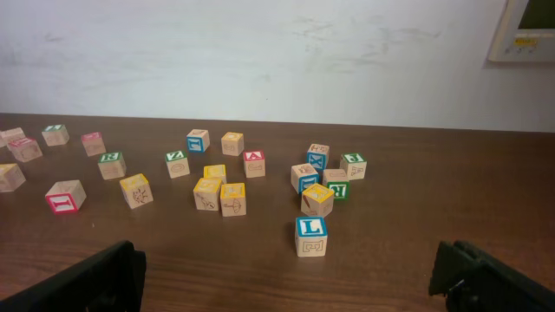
Is the cube located at x=231, y=194 narrower than a width of 1 centimeter? True or false? Answer: false
For grasp planning: is the width of the plain wooden block located at x=206, y=189 less than 8 centimeters? True or false? Answer: true
Along the camera's axes, how far is it from the cube located at x=231, y=194 to the plain wooden block located at x=206, y=189 in each of left/right, up/down and forward/back? Use centimeters. Answer: 3.4 left; 0.5 up; 1.0 forward
